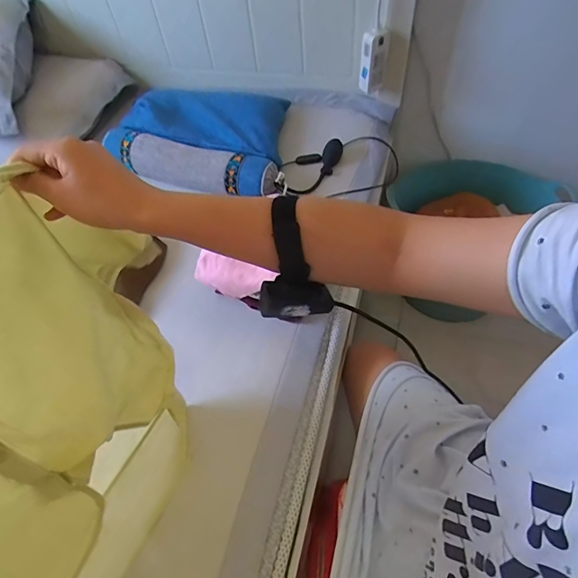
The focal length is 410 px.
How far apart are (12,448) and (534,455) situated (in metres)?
0.467

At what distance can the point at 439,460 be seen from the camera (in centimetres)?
49.3

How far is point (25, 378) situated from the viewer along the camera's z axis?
1.308ft

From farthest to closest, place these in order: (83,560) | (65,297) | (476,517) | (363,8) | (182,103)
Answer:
(182,103)
(363,8)
(83,560)
(65,297)
(476,517)

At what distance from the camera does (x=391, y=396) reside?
0.607 metres

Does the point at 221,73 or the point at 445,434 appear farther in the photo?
the point at 221,73

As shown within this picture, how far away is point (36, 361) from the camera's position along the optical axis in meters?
0.407

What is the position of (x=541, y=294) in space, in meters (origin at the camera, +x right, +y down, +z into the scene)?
(0.161, 0.004, 0.260)

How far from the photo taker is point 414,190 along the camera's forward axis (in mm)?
1229

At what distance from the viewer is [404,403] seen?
1.908 ft

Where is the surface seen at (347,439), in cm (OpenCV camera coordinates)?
(12.0, 30.9, 83.8)

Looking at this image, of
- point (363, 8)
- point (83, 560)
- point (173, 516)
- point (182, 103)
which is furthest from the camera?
point (182, 103)

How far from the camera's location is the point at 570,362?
24.9 cm

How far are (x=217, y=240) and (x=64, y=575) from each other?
43.7 centimetres

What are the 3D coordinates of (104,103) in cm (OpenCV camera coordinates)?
(-47.0, -47.3, 103.6)

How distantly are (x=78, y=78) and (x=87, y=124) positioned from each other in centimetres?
12.0

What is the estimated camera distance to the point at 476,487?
32.3cm

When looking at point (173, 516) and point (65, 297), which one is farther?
point (173, 516)

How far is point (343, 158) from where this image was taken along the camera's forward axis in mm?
874

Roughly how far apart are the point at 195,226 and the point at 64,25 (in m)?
1.056

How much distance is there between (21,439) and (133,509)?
20.1 cm

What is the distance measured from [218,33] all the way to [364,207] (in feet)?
2.686
